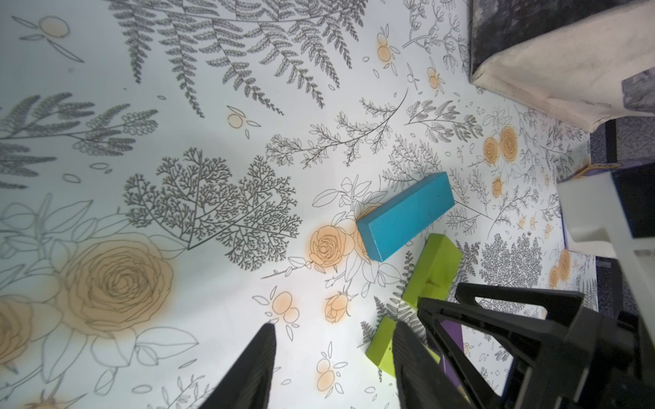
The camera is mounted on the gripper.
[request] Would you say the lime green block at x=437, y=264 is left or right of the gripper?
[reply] Right.
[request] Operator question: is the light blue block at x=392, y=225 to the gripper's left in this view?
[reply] Nope.
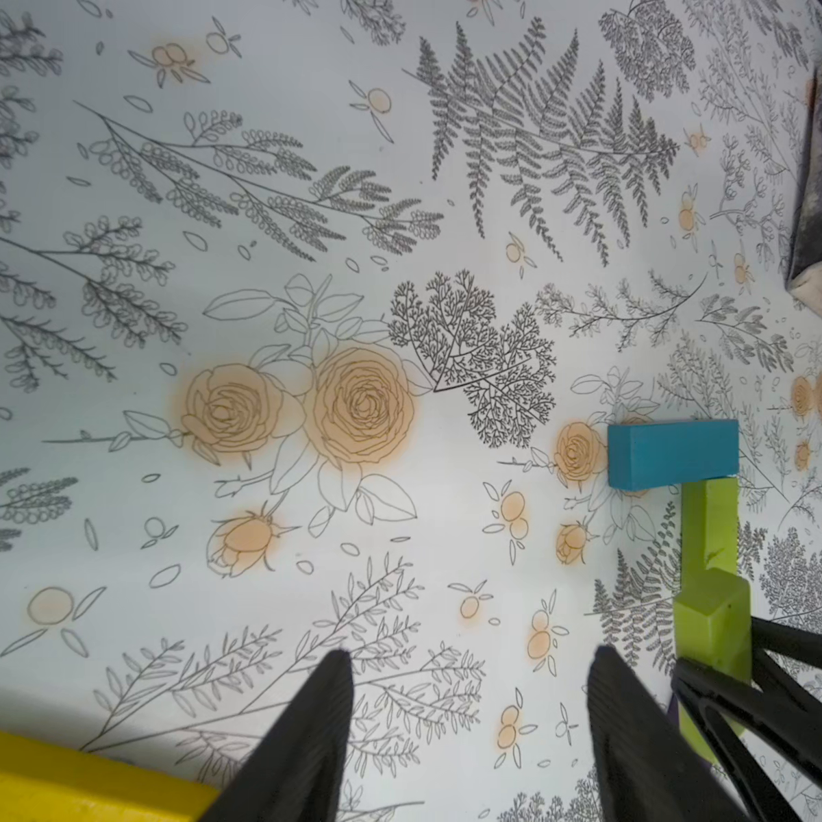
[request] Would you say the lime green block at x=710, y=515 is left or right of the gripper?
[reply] Right.
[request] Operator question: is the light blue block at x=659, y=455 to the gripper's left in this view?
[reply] Nope.
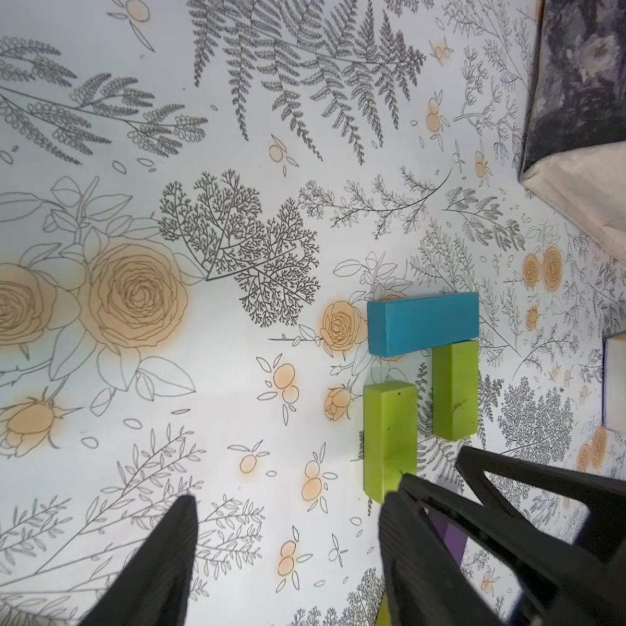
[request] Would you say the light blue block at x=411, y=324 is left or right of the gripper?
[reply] Right.
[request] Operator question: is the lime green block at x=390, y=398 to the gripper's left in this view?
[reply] Nope.
